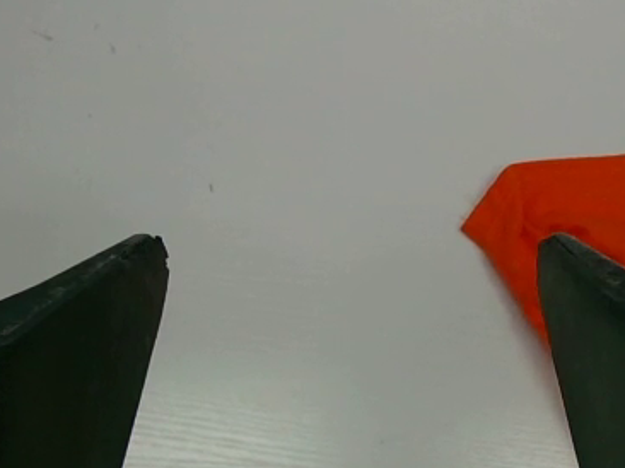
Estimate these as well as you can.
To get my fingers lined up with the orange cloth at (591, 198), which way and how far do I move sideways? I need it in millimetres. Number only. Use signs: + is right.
158
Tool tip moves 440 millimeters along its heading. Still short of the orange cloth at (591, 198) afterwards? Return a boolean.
false
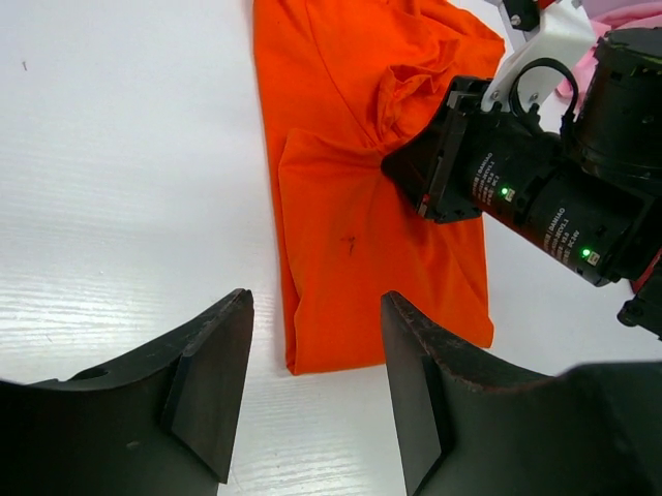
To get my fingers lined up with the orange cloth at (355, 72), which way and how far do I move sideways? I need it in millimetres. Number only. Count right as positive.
27
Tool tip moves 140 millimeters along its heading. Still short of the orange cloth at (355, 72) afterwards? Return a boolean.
true
